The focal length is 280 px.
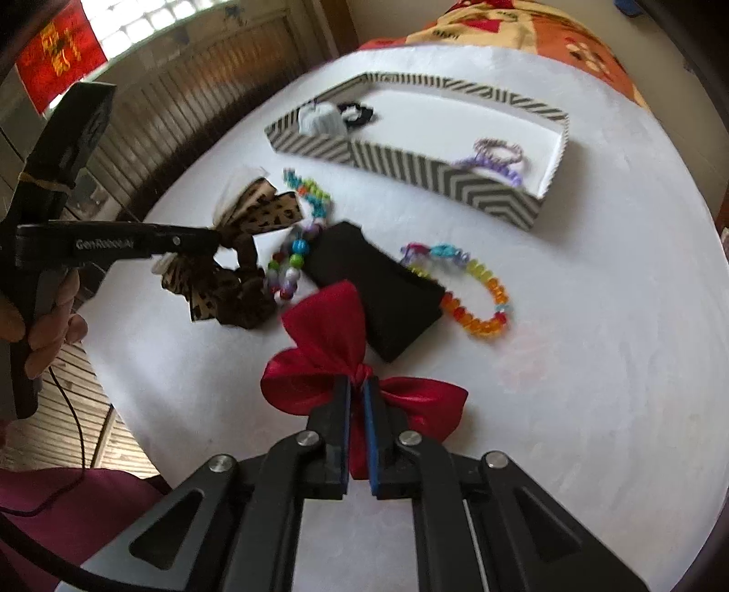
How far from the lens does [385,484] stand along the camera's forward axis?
6.4 centimetres

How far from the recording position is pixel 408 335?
0.511 ft

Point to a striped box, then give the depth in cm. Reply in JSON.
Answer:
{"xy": [479, 187], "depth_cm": 18.3}

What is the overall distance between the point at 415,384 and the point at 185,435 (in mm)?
180

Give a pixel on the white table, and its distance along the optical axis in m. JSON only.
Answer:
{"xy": [570, 342], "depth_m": 0.142}

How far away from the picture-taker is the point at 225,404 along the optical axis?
17.9 centimetres

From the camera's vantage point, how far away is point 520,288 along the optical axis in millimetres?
167

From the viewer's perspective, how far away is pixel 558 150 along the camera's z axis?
209mm

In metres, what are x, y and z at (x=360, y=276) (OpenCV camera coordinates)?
(0.005, -0.021, 0.168)

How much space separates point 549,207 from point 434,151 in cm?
13.1

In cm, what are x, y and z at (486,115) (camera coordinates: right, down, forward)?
(17.7, -25.7, 26.9)

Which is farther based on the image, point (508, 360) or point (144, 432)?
point (144, 432)

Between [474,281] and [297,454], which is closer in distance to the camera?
[297,454]

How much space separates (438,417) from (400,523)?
0.07 metres

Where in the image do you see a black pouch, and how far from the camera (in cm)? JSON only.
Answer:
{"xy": [378, 292], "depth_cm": 16.3}

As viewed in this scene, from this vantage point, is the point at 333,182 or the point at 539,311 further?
the point at 333,182

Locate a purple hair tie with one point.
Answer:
(497, 157)

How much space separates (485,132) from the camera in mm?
251

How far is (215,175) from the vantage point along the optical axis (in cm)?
34.2

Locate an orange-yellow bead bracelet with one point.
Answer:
(483,310)

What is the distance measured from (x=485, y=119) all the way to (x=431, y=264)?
0.838 ft

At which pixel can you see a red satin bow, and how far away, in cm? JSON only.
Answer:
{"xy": [328, 328], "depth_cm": 13.6}

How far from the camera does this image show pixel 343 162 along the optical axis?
263 mm
